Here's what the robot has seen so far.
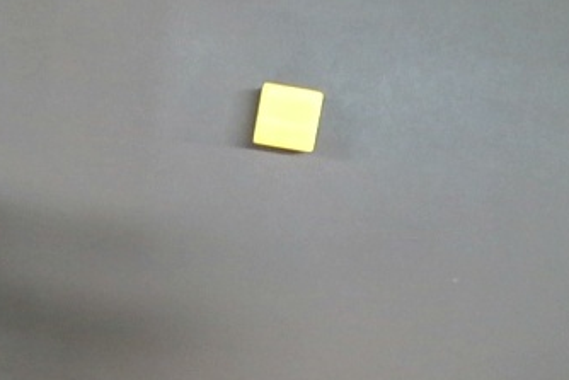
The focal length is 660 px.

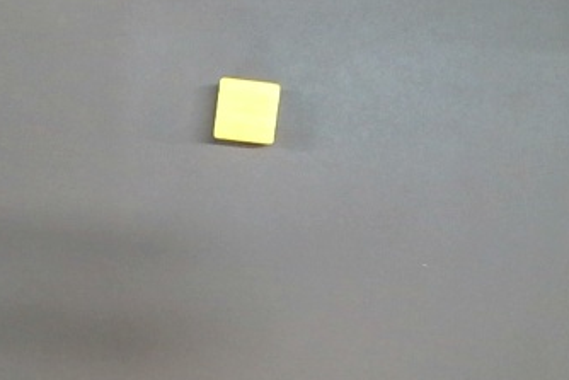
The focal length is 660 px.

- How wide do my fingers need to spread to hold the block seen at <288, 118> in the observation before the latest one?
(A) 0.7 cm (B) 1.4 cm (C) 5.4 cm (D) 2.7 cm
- C
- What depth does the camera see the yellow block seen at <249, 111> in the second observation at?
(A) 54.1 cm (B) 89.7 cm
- A
